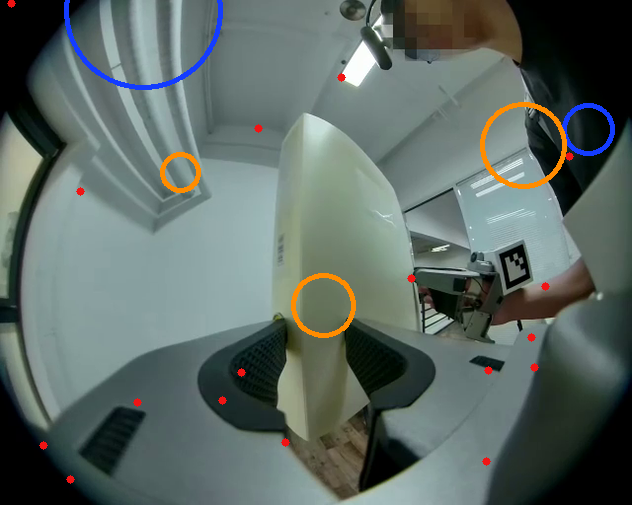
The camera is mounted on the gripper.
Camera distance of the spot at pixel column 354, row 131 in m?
Roughly 2.13 m from the viewpoint.
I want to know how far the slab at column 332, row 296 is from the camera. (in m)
About 0.12 m.
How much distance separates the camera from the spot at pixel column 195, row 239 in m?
About 1.22 m.
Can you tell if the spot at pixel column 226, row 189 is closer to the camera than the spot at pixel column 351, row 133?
yes
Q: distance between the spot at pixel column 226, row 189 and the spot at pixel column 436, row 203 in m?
4.69 m
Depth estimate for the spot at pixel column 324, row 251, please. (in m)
Around 0.12 m.
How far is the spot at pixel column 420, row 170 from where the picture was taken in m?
2.21 m, roughly.
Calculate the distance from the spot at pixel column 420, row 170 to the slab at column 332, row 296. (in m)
They're about 3.20 m apart.
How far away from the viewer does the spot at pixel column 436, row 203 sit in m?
Around 3.30 m.
